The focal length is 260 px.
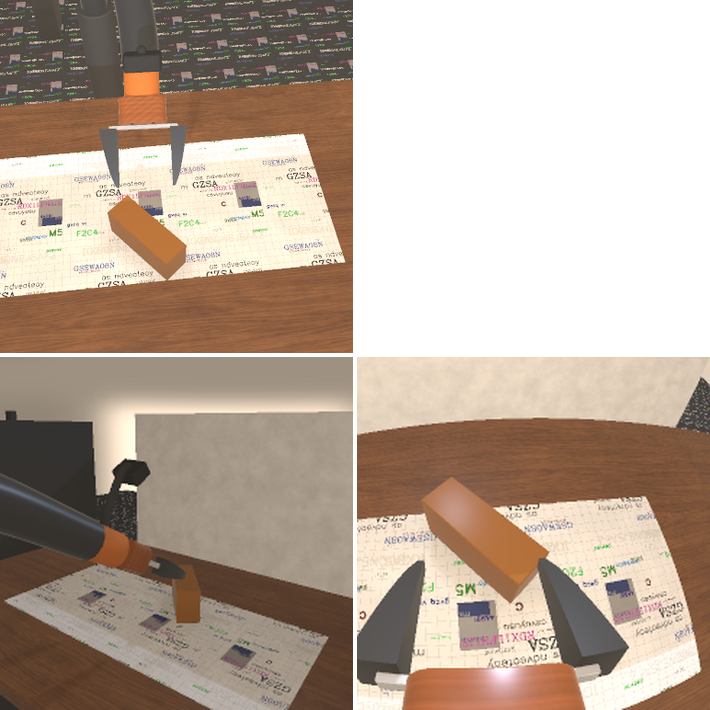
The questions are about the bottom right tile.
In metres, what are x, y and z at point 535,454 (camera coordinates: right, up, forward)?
(0.007, 0.127, 0.410)

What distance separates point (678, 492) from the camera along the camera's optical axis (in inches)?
17.17

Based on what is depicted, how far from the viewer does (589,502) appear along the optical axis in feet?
1.242

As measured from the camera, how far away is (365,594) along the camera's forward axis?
25.0 cm

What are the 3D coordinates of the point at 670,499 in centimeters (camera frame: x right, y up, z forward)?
(24.8, 5.5, 42.1)

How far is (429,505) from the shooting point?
0.815ft

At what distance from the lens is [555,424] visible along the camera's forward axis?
463 mm

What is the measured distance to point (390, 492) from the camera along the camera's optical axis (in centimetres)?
32.6

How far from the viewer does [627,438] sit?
1.586 feet

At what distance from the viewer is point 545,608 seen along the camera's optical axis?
29.0 centimetres

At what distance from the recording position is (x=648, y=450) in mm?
480

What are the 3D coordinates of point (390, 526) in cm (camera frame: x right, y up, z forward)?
(-18.4, 0.7, 30.0)

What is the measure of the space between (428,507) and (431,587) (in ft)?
0.306

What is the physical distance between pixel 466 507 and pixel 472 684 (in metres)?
0.194
